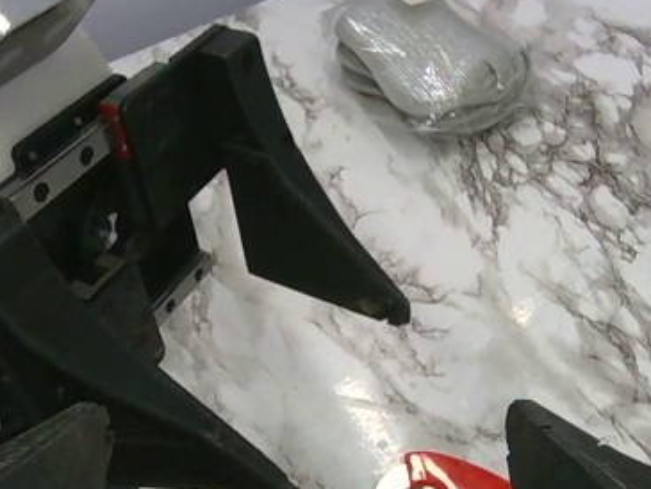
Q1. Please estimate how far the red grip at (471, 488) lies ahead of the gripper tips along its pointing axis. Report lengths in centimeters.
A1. Approximately 10.3 cm.

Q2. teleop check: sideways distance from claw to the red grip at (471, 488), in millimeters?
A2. Estimate: 86 mm to the right.

